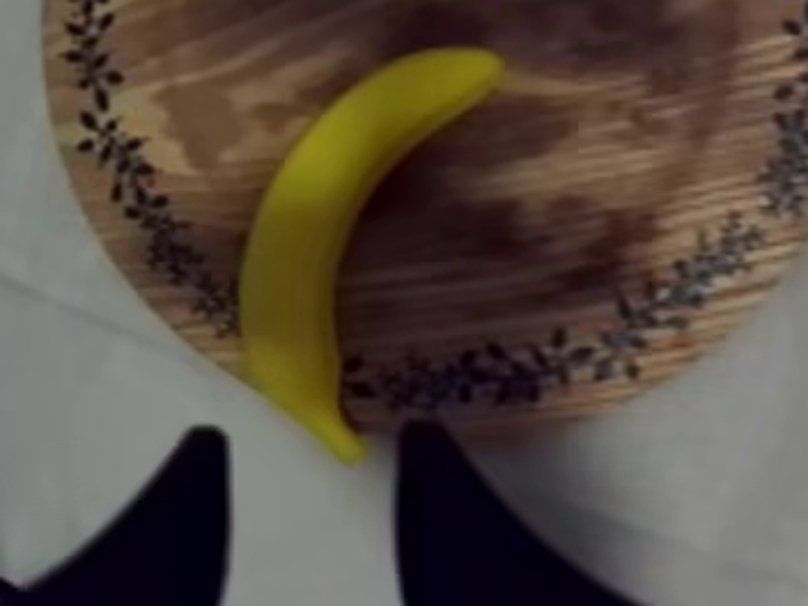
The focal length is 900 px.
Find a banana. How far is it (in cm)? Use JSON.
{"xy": [421, 92], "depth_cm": 28.7}
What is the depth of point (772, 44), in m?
0.278
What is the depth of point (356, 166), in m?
0.290
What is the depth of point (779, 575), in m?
0.303
